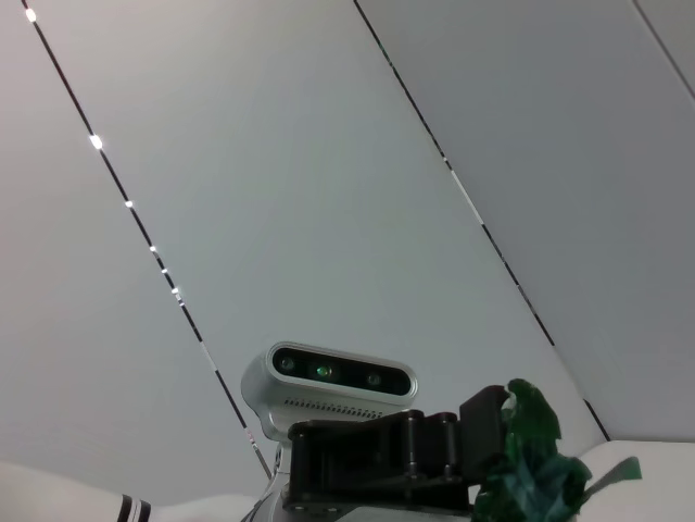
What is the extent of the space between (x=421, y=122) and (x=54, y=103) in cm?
47.6

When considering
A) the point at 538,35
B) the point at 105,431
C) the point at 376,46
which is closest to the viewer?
the point at 538,35

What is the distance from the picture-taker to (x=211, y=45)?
88.6cm

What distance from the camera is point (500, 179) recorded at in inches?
32.19

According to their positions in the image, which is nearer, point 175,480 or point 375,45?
point 175,480

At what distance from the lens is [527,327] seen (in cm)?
88.6

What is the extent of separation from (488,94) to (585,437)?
0.464m

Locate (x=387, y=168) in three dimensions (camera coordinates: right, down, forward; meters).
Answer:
(0.044, -0.129, 0.897)

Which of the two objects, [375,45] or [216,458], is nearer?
[216,458]

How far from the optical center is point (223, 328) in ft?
2.649

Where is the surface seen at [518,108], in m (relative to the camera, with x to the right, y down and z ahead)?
(0.178, -0.168, 0.721)

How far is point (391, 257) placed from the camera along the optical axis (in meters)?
0.871

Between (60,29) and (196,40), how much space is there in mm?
168

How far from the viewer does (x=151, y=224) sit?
2.680 ft

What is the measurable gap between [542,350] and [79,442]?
0.583 meters

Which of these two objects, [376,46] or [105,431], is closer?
[105,431]

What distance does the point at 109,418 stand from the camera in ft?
2.488

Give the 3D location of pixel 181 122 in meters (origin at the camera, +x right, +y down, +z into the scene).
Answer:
(-0.224, -0.181, 0.854)

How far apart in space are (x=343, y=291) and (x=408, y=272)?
9.2 cm

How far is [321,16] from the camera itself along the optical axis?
0.926 meters

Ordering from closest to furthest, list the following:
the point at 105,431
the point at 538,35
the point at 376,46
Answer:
the point at 538,35 < the point at 105,431 < the point at 376,46

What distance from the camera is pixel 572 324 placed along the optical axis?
82.3 cm

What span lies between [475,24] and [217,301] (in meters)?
0.440
